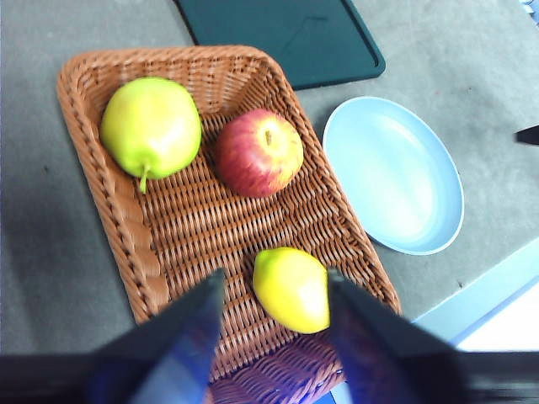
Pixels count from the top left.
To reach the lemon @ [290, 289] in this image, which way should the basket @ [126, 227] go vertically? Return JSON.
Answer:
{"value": "down"}
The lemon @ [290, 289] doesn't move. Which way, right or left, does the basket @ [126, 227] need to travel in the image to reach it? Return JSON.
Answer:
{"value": "right"}
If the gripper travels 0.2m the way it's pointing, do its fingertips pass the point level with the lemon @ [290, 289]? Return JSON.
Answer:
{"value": true}
